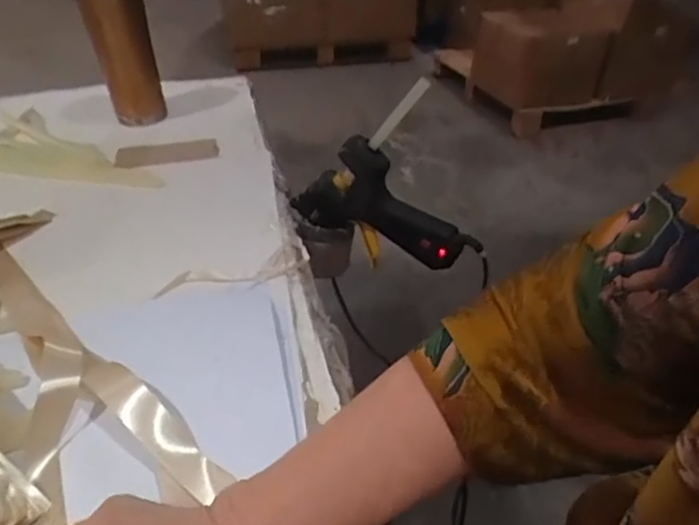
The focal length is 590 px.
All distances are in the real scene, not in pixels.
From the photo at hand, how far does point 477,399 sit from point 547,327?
5.3 centimetres

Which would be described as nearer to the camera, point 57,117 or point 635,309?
point 635,309

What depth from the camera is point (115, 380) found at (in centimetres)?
40.4

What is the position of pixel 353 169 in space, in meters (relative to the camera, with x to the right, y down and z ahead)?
(0.004, -0.095, 0.605)

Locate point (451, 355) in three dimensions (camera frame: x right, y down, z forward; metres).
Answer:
(0.055, 0.050, 0.319)

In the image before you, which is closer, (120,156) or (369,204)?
(369,204)

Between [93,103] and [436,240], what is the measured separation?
0.536 metres

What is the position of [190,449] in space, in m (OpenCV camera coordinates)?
(-0.098, 0.115, 0.365)

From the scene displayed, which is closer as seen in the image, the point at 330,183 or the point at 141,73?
the point at 330,183

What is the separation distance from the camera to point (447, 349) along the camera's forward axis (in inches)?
12.66

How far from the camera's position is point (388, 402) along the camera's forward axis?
320 mm

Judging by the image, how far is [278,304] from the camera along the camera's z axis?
482mm

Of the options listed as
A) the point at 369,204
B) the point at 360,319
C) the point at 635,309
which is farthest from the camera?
the point at 360,319

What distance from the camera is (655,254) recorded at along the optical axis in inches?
10.38

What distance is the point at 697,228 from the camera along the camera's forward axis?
248 mm

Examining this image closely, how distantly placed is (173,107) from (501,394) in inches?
31.19

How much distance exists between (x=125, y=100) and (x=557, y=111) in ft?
7.592

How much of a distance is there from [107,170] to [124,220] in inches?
3.24

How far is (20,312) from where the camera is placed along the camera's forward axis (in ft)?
1.572

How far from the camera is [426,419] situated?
1.005 feet

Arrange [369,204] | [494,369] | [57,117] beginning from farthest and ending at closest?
[57,117] > [369,204] > [494,369]

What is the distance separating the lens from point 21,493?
1.123 ft

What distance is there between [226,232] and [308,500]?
0.362 metres
